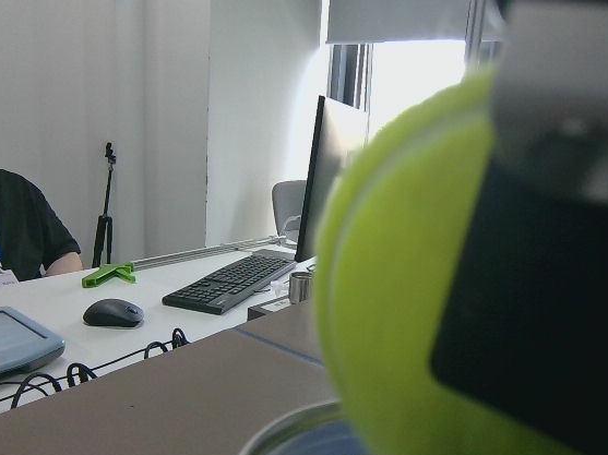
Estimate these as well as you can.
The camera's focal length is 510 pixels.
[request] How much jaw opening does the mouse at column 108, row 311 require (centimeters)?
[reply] Around 5.6 centimetres across.
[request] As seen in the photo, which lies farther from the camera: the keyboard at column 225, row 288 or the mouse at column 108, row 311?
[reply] That would be the keyboard.
